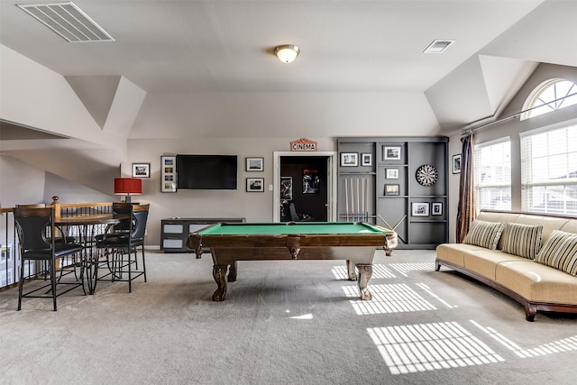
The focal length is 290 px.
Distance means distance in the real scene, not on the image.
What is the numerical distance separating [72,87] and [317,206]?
661cm

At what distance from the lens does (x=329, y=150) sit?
639cm

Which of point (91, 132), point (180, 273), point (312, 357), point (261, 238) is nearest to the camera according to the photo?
point (312, 357)

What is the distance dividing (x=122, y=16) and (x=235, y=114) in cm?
291

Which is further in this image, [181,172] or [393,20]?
[181,172]

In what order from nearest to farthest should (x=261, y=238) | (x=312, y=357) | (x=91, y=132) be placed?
(x=312, y=357)
(x=261, y=238)
(x=91, y=132)

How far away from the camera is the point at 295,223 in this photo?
408 cm

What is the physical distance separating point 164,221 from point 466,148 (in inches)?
235

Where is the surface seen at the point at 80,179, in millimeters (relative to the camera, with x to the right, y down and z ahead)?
(-4631, -281, 6504)

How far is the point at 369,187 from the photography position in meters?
6.41

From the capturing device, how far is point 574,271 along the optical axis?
9.18 ft

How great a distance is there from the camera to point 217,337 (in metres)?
2.40

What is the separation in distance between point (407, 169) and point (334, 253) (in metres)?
3.96

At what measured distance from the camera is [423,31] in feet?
11.0

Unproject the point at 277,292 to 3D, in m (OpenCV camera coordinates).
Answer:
(-0.13, 1.19, 3.46)

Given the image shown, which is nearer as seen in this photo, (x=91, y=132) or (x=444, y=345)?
(x=444, y=345)

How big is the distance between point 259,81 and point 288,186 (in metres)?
4.57

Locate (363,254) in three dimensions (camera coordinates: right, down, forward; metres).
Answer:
(0.82, 0.68, 3.19)

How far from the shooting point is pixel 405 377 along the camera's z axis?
188 centimetres

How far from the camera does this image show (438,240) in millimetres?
6371

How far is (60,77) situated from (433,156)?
702cm

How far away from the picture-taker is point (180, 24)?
3229 millimetres
